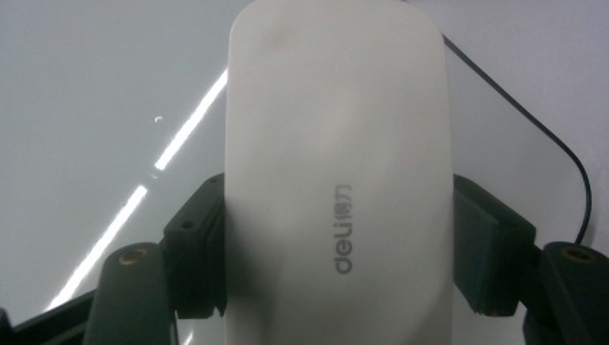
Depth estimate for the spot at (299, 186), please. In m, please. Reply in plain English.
The distance between the lens and the spot at (299, 186) is 0.082m.
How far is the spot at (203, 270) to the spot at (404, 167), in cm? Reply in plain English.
The spot at (203, 270) and the spot at (404, 167) sit about 5.6cm from each other.
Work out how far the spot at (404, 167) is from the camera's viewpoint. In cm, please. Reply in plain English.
The distance from the camera to the spot at (404, 167) is 8.3cm.
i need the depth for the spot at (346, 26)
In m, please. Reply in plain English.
The camera sees the spot at (346, 26) at a depth of 0.087m.
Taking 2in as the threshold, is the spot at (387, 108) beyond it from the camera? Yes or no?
yes
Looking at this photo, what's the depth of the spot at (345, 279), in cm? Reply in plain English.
Seen from the camera, the spot at (345, 279) lies at a depth of 8.1cm.
